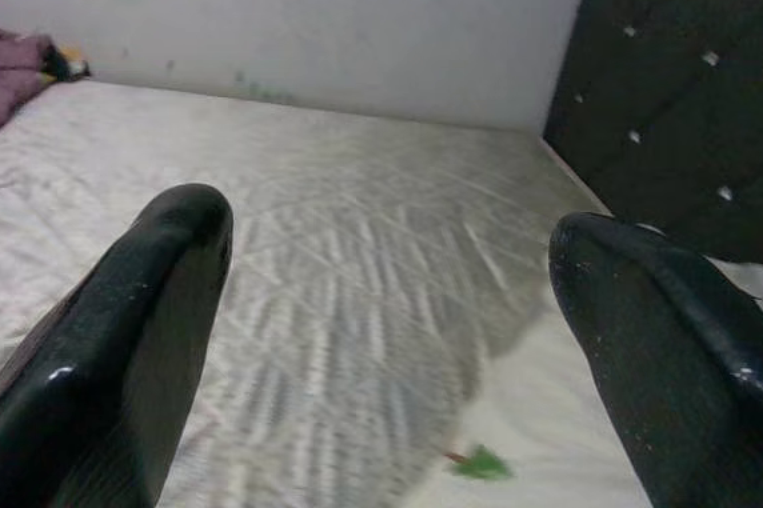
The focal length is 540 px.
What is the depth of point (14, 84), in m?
1.21
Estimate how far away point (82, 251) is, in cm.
76.9
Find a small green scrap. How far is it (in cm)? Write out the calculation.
Position in the image: (482, 464)
Endpoints: (454, 458), (508, 466)
Size in pixels = √((508 − 454)² + (466 − 458)²) = 55 px
True size ≈ 4.2 cm
Distance = focal length × true size ÷ size in pixels = 540 × 4.2 ÷ 55 = 41.2 cm
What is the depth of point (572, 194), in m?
1.17
